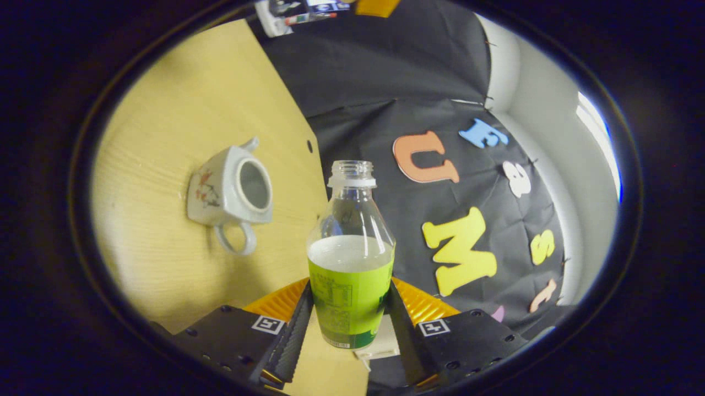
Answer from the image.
What is the depth value of point x=412, y=132 in cm? -> Depth: 78.7 cm.
Is point x=363, y=180 further back in the scene than point x=453, y=212? Yes or no? -> no
I wonder if point x=459, y=231 is further away from the camera than point x=461, y=147. Yes or no? -> no
How far into the scene is point x=347, y=202, counting from the camera in cm? -> Point x=347, y=202 sits about 10.6 cm away.
i need the depth for point x=445, y=103
I need it in cm. -> Depth: 85.3 cm.
How far is it from point x=347, y=202 over to point x=453, y=212 in cm? -> About 66.9 cm.
Give the 3D distance separating point x=445, y=103 and point x=459, y=231. I need it in cm. -> It comes to 91.9 cm.
How far does point x=363, y=180 sit from point x=461, y=147 in cm? -> Around 92.1 cm, point to point.
